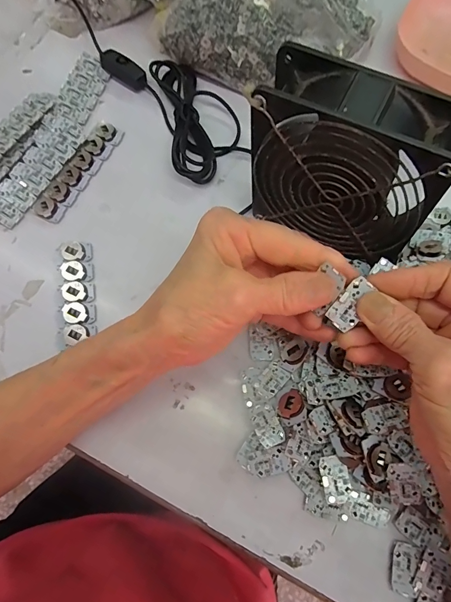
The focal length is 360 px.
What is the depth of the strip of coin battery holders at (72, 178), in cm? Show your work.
Edges: (114, 126), (42, 218)
Real span ~ 10.2 cm
Span in pixels = sqrt((114 - 42)**2 + (218 - 126)**2) = 117 px
Depth = focal length * real span / span in pixels = 360 * 10.2 / 117 = 31.4 cm
